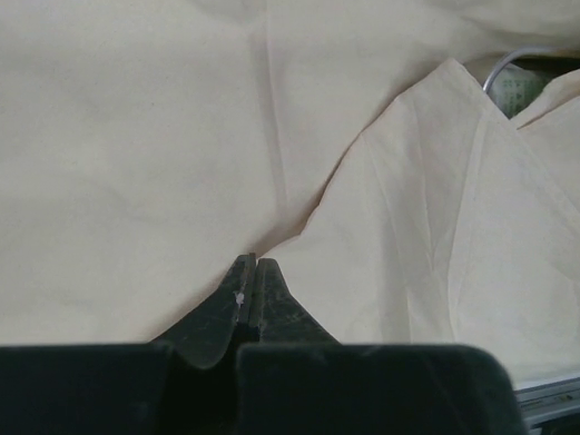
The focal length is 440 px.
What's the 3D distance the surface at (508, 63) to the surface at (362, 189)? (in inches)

About 5.0in, straight-line.

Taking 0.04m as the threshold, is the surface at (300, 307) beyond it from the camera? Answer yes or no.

yes

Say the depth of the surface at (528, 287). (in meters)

Estimated at 0.293m.

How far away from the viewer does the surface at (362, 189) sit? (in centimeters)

Its depth is about 29.6cm.

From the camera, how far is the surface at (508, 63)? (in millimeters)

It's 289mm away.

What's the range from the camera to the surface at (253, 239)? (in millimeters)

Approximately 284mm.

